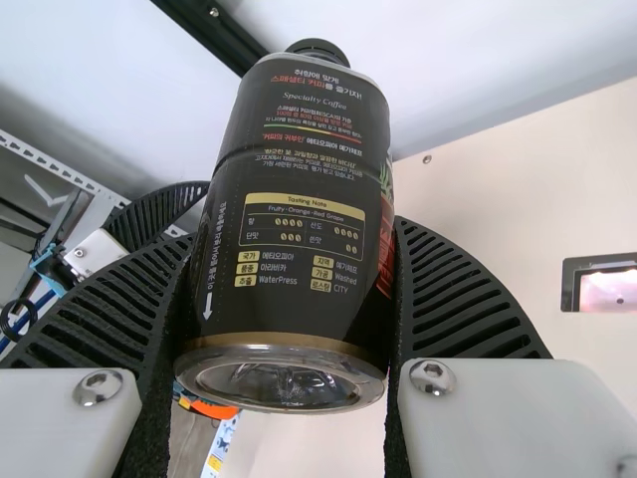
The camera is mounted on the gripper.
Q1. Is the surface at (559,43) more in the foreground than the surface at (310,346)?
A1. No.

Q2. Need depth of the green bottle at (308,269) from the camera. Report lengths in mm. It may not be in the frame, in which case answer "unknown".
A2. unknown

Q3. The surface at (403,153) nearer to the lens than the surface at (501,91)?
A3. No.

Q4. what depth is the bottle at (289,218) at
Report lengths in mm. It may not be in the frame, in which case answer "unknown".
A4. 95

